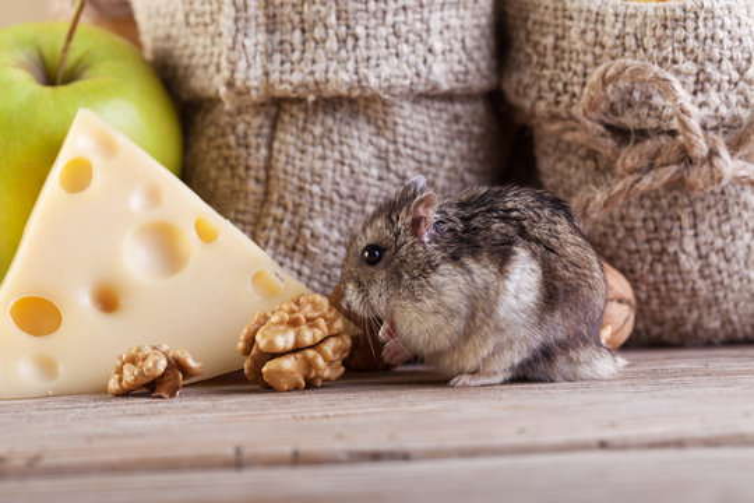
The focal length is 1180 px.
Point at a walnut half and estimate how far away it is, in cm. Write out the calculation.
Location: (295, 344)
Endpoints: (243, 366), (342, 327)
Span in pixels = sqrt((342 - 243)^2 + (366 - 327)^2) = 106 px
Actual span ≈ 3.0 cm
Distance from the camera = focal length * actual span / span in pixels = 1180 * 3.0 / 106 = 33.4 cm
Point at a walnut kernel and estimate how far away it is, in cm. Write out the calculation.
Location: (152, 370)
Endpoints: (111, 376), (203, 365)
Span in pixels = sqrt((203 - 111)^2 + (376 - 365)^2) = 93 px
Actual span ≈ 2.5 cm
Distance from the camera = focal length * actual span / span in pixels = 1180 * 2.5 / 93 = 31.7 cm
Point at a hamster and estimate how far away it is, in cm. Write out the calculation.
Location: (481, 285)
Endpoints: (349, 246), (601, 322)
Span in pixels = sqrt((601 - 349)^2 + (322 - 246)^2) = 263 px
Actual span ≈ 7.5 cm
Distance from the camera = focal length * actual span / span in pixels = 1180 * 7.5 / 263 = 33.7 cm
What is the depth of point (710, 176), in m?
0.359
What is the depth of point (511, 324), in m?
0.331
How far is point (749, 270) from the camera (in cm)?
38.0
